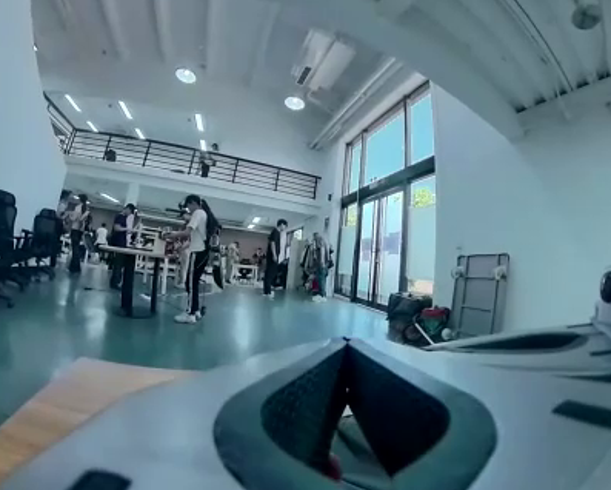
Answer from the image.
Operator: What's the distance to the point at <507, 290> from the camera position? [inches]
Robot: About 71.5 in from the camera.
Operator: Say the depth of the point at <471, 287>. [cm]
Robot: It's roughly 221.4 cm from the lens.
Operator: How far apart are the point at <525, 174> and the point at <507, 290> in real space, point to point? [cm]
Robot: Best guess: 125.3 cm.
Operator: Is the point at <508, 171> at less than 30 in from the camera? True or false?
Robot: False.
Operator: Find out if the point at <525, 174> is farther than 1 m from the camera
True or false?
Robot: True.
